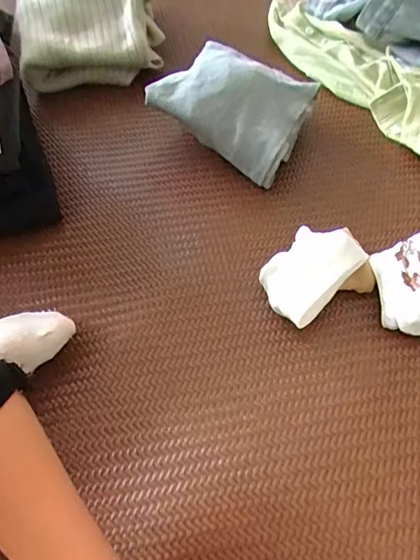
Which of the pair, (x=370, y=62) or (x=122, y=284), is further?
(x=370, y=62)

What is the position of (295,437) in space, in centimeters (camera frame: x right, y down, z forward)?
(6.7, 12.3, 35.0)

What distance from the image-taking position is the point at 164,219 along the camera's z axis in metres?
0.491

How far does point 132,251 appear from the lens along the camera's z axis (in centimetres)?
47.0

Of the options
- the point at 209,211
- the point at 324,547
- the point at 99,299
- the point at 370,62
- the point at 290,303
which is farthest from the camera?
the point at 370,62

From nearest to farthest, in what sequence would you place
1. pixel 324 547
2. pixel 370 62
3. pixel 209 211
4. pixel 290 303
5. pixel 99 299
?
pixel 324 547, pixel 290 303, pixel 99 299, pixel 209 211, pixel 370 62

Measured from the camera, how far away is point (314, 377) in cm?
38.6

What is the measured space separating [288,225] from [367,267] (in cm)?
10.2

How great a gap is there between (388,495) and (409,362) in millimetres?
118

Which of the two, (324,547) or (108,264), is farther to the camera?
(108,264)

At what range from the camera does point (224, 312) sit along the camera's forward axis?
16.87 inches

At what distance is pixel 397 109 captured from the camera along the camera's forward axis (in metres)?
0.560

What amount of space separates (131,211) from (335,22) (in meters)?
0.427

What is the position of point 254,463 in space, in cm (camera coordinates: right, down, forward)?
(3.4, 13.9, 34.1)

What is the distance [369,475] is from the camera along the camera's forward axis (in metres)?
0.335

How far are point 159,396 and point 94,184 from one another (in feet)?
0.905

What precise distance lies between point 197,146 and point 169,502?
40.7 centimetres

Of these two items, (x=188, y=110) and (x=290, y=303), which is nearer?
(x=290, y=303)

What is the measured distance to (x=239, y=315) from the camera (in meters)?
0.428

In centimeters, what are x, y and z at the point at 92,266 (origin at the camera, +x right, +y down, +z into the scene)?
(-12.1, -1.4, 46.1)

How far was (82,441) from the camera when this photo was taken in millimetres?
371

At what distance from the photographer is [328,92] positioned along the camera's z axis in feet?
2.011

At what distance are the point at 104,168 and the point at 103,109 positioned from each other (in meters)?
0.117
